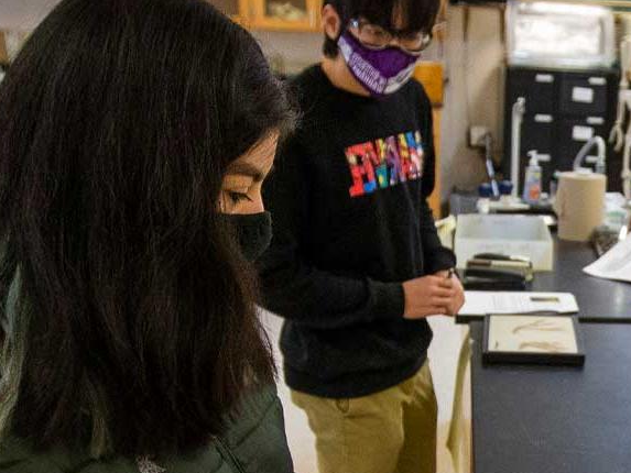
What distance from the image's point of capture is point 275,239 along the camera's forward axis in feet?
6.22

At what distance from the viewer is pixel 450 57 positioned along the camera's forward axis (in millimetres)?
6917

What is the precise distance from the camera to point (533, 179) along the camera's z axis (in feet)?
13.7

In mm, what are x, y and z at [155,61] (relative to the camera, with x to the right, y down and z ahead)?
(-128, -161, 956)

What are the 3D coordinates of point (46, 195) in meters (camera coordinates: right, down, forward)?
(-0.21, -0.04, 0.94)

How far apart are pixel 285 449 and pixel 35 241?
0.52 m

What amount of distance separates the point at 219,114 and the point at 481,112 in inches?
244

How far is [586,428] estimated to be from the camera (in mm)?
1633

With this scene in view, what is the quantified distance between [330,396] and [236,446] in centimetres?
93

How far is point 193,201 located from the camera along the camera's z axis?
955 mm

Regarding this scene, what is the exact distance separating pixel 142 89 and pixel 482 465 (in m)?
0.89

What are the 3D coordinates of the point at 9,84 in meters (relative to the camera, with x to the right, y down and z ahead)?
(-0.25, -0.14, 0.99)

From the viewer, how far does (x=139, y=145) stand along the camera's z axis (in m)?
0.94

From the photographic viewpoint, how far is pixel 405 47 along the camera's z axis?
6.31 ft

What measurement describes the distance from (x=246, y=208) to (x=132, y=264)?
0.67ft

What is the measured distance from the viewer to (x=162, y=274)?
3.12 ft

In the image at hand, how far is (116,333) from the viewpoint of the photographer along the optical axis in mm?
935

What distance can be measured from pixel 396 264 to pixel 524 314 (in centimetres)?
43
